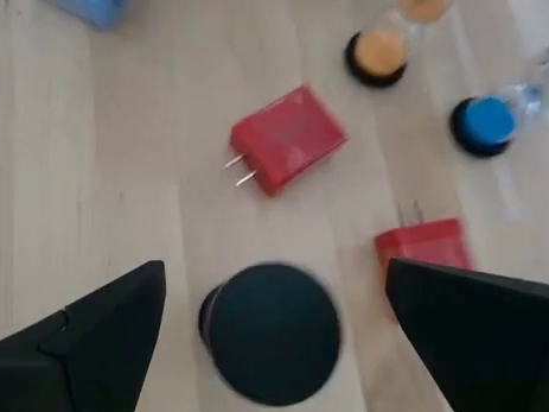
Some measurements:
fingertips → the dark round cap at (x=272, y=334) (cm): 2.8
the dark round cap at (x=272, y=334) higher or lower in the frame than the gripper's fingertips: lower
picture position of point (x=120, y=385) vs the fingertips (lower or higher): lower
